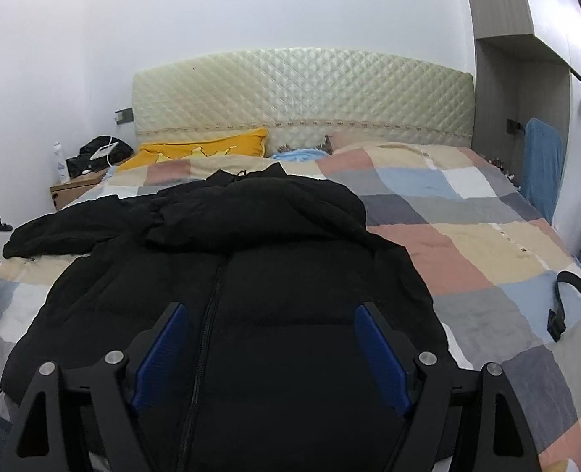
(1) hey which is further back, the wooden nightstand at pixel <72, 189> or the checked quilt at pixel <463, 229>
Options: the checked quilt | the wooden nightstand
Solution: the wooden nightstand
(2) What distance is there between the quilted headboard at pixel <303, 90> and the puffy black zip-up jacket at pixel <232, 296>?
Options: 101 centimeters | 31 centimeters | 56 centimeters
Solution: 101 centimeters
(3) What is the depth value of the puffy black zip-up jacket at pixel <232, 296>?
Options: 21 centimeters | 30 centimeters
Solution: 30 centimeters
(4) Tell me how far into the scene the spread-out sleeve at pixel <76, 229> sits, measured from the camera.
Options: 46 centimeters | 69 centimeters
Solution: 46 centimeters
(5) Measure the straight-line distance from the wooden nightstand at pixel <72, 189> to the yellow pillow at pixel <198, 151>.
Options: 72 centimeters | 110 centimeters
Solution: 72 centimeters
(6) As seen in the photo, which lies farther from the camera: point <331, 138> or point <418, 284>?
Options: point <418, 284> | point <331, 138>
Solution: point <331, 138>
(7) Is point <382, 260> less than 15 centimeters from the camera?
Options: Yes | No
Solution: No
